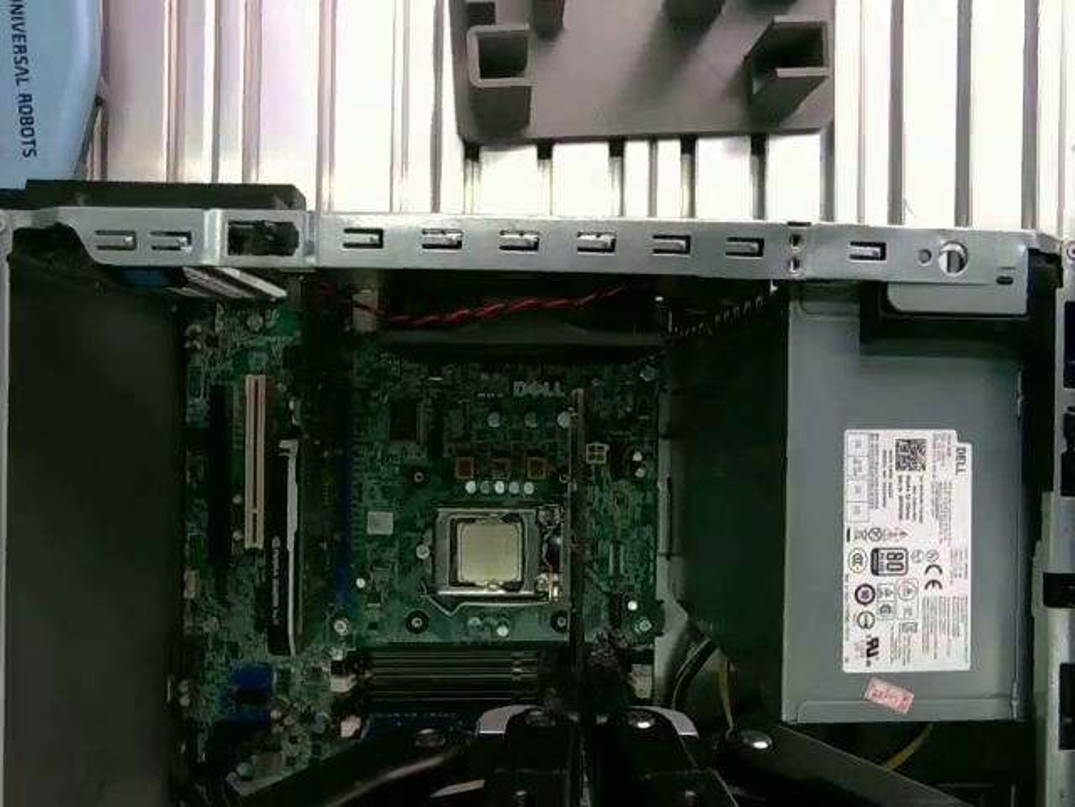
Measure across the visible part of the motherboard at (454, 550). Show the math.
Physical span ≈ 24.2 cm
Endpoints: (184, 545), (653, 554)
Span in the image = √((653 − 184)² + (554 − 545)²) = 469 px
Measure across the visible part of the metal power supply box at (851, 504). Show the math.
Physical span ≈ 13.4 cm
Endpoints: (849, 299), (855, 720)
Span in the image = √((855 − 849)² + (720 − 299)²) = 421 px
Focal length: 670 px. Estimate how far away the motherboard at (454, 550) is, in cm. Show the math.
Distance = focal length × physical span / span in the image = 670 × 24.2 / 469 = 34.6 cm
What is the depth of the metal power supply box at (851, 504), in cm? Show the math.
Distance = focal length × physical span / span in the image = 670 × 13.4 / 421 = 21.3 cm
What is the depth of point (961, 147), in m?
0.371
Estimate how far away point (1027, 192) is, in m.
0.372
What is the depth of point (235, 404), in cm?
33.8
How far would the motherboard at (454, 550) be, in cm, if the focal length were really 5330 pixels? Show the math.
Distance = focal length × physical span / span in the image = 5330 × 24.2 / 469 = 275.0 cm
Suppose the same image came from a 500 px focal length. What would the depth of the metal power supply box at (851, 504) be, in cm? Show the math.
Distance = focal length × physical span / span in the image = 500 × 13.4 / 421 = 15.9 cm
